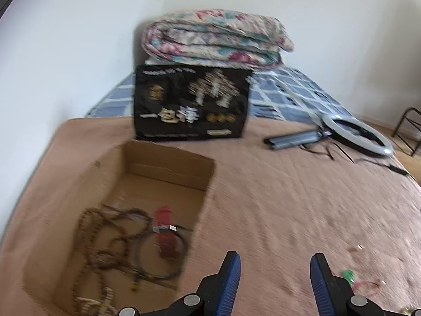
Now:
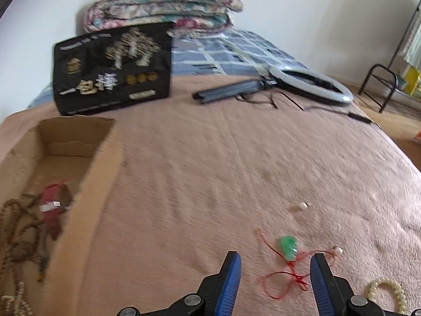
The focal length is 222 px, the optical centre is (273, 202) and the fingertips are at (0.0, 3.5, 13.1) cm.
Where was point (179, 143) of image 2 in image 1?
[260, 185]
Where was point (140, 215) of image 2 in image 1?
[234, 244]
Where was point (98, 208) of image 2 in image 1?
[198, 234]
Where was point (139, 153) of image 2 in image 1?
[225, 189]
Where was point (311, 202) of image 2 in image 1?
[363, 245]
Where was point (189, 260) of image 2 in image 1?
[279, 283]
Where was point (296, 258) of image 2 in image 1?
[354, 287]
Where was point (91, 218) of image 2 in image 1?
[194, 242]
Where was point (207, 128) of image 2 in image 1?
[280, 174]
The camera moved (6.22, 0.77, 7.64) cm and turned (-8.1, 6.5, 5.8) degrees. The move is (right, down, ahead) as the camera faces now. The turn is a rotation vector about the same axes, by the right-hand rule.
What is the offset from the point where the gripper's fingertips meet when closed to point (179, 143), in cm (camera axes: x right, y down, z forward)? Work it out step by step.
Match in image 1: (260, 185)
Lens distortion: too large to triangulate
Estimated depth ~ 28.2 cm
Right of the camera ~ -13.3 cm
Down from the camera ~ -8.3 cm
Offset = (right, down, depth) - fingertips = (-13.3, -8.3, 28.2) - (0.0, 3.5, 13.1) = (-13.3, -11.8, 15.1) cm
Between the fingers? no
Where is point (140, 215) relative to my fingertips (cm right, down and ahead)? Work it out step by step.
Match in image 1: (234, 244)
Lens distortion: too large to triangulate
Estimated depth ~ 20.0 cm
Right of the camera ~ -13.9 cm
Down from the camera ~ 1.3 cm
Offset = (right, down, depth) - fingertips = (-13.9, 1.3, 20.0) - (0.0, 3.5, 13.1) = (-13.9, -2.2, 6.9) cm
Between the fingers? no
